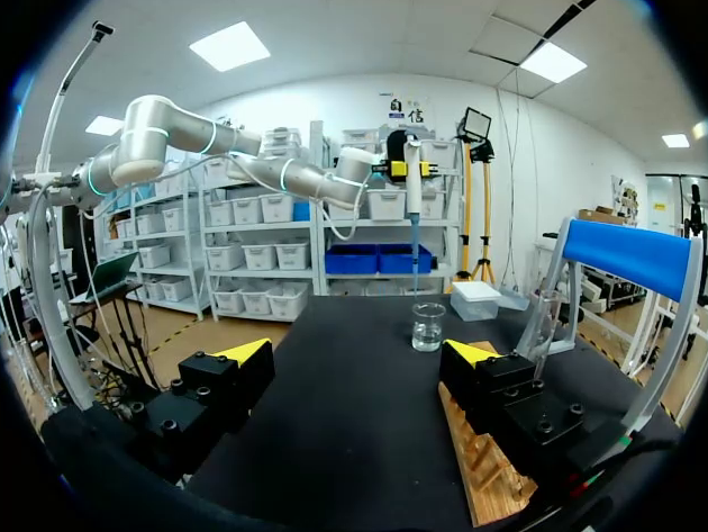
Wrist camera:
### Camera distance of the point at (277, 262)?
213.0 centimeters from the camera.

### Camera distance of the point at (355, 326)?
55.4 centimeters from the camera.

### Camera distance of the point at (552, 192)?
207.6 centimeters from the camera.

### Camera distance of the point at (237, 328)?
202.3 centimeters from the camera.

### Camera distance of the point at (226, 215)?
195.1 centimeters from the camera.

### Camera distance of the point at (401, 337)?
49.1 centimeters from the camera.

